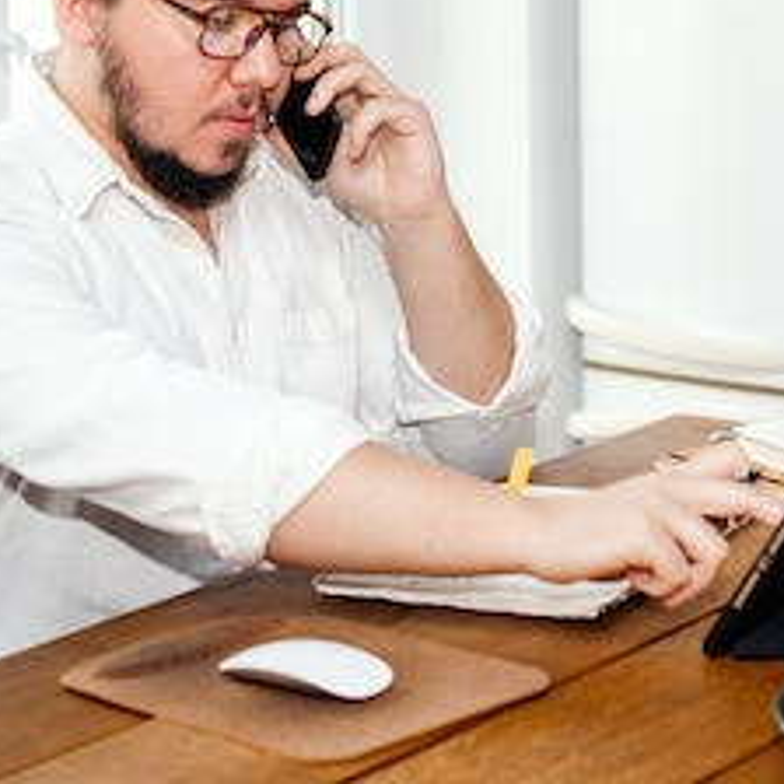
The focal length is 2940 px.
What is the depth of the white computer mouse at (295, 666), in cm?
189.5
